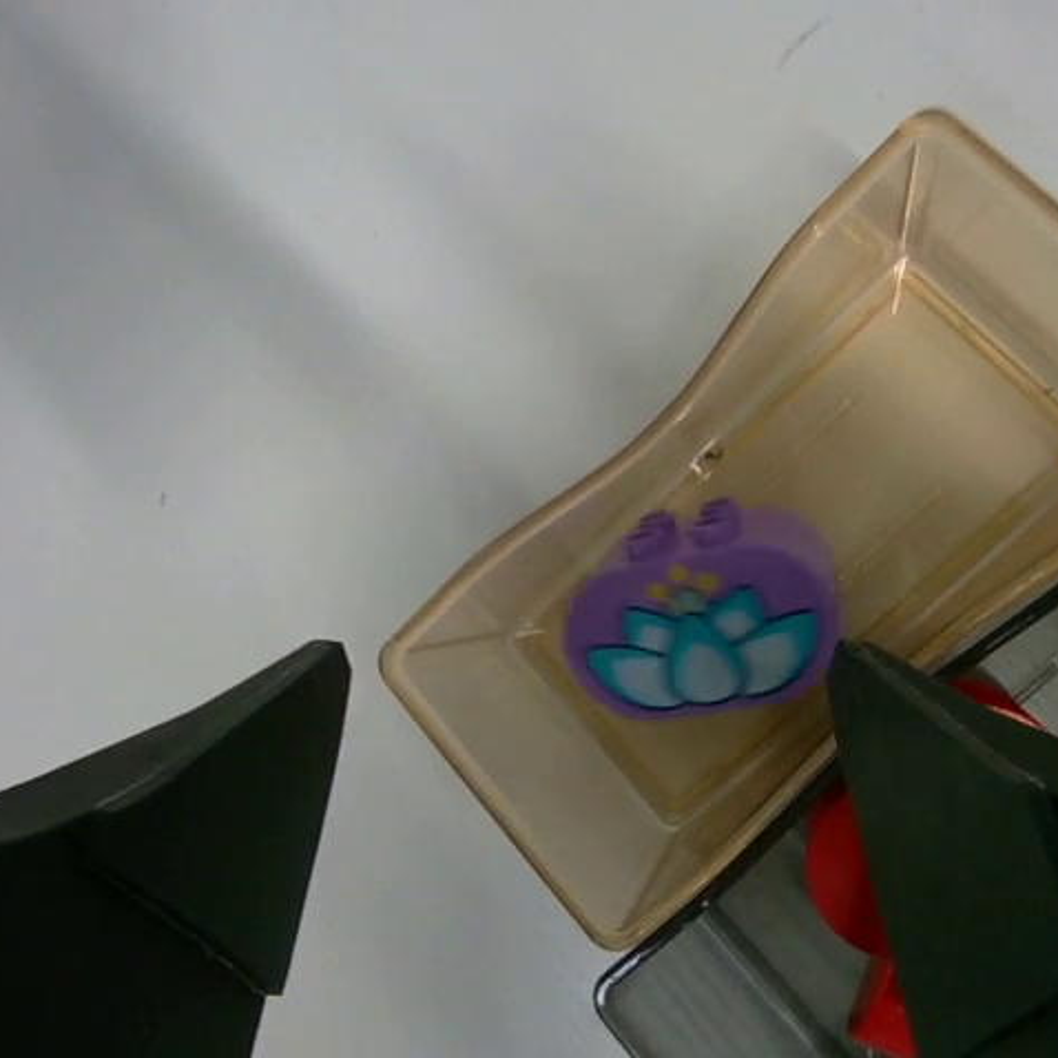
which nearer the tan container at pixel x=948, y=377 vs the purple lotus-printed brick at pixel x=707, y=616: The purple lotus-printed brick
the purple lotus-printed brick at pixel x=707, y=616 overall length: 2 inches
